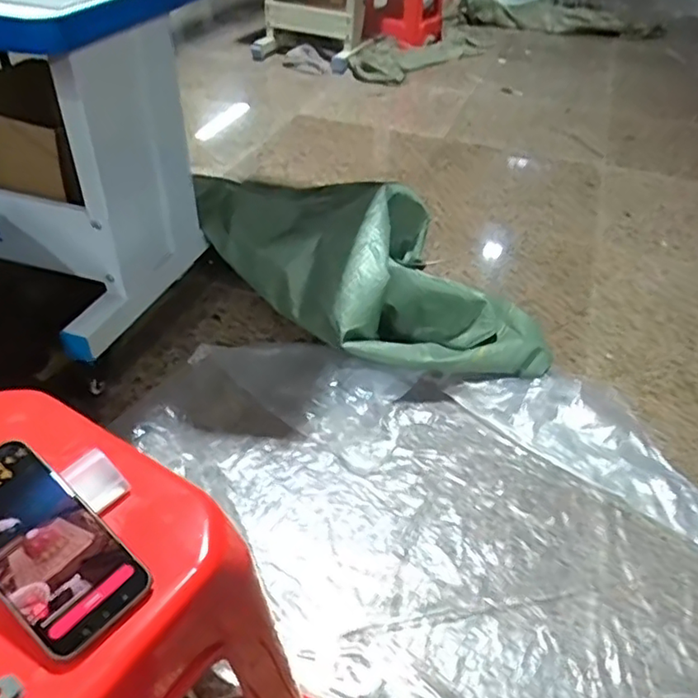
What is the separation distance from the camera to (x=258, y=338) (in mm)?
1426

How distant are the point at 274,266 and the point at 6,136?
0.644 m

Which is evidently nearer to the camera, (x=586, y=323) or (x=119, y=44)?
(x=119, y=44)

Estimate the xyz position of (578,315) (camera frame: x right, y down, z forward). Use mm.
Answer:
(592, -86, 1580)

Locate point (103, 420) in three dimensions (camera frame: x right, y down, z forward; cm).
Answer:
(-49.0, 14.2, 122.2)

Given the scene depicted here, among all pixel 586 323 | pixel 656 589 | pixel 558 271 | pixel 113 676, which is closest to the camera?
pixel 113 676

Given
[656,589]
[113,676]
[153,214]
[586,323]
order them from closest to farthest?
1. [113,676]
2. [656,589]
3. [153,214]
4. [586,323]

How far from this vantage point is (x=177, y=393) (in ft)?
4.188

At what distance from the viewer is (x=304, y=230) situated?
140.6 centimetres

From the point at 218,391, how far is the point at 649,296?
1.163 meters

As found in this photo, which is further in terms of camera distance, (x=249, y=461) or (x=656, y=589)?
(x=249, y=461)

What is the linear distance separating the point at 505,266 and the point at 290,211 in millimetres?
633

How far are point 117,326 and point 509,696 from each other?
96.3cm

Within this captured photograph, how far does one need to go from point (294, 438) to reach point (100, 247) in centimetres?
53.8

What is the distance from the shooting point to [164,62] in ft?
4.012

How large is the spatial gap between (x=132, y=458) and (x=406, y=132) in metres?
2.336

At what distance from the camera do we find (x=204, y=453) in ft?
3.790

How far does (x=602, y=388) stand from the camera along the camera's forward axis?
135.7 cm

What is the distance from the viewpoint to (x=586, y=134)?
255.3cm

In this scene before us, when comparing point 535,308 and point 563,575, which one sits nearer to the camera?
point 563,575

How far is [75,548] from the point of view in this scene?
0.427 meters

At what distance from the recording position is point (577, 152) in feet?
8.604

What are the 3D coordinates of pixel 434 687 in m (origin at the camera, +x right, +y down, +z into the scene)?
(0.120, 0.477, 0.863)
